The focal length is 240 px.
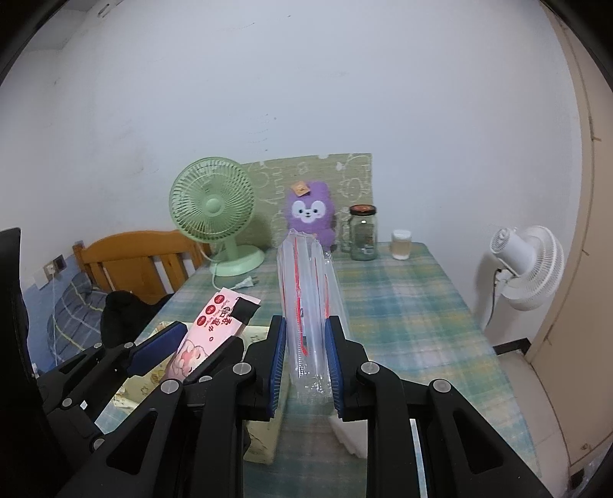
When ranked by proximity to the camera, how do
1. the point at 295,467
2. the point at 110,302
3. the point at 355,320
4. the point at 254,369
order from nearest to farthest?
the point at 254,369 < the point at 295,467 < the point at 355,320 < the point at 110,302

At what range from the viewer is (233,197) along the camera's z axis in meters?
0.52

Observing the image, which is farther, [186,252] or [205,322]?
[186,252]

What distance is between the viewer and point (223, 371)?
0.07 m

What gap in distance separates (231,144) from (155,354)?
661 millimetres

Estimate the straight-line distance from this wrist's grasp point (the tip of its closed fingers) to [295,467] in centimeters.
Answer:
20.9

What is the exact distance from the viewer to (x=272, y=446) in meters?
0.20

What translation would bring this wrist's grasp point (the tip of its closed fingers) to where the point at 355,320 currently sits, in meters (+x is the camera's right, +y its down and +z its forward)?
(0.094, 0.068, 0.294)

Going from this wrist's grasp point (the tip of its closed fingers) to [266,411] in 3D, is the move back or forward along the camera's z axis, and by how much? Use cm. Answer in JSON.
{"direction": "back", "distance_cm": 6.5}

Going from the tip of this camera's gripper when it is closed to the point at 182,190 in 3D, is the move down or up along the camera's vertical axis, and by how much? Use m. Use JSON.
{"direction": "up", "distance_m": 0.206}

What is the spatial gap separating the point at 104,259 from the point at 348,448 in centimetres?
124.3

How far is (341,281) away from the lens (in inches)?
21.44

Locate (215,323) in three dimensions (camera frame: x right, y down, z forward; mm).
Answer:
(-60, 40, 149)

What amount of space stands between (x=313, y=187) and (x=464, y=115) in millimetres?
539

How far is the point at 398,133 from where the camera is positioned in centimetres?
55.9

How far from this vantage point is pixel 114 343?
63.1 cm

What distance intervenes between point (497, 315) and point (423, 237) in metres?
0.63

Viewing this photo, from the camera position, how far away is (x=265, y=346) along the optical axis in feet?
0.30

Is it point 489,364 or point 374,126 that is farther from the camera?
point 374,126

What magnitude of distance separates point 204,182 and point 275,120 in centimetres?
28.4

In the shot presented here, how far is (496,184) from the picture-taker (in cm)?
56.4

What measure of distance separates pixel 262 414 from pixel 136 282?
3.656 ft

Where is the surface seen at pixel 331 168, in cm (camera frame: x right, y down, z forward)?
(7.6, -27.3, 63.5)

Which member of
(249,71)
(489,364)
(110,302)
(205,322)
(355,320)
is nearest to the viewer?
(205,322)

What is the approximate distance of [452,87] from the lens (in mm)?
452

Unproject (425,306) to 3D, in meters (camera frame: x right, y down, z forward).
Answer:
(0.242, 0.084, 0.426)

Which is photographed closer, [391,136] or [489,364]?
[489,364]
